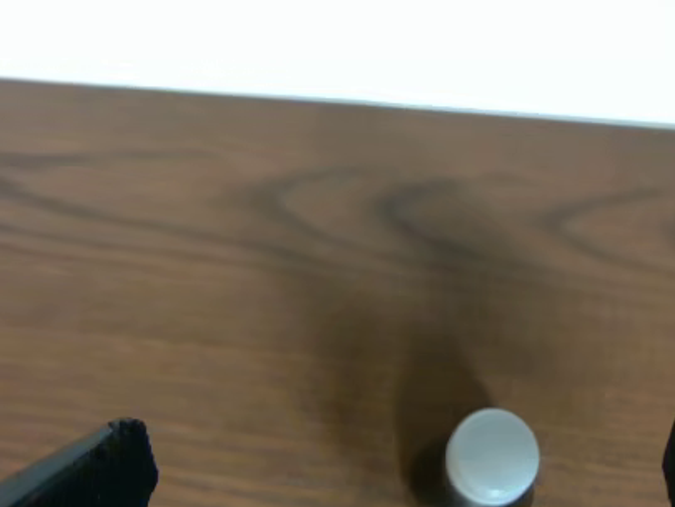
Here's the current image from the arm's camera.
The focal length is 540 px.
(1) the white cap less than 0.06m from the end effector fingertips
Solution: no
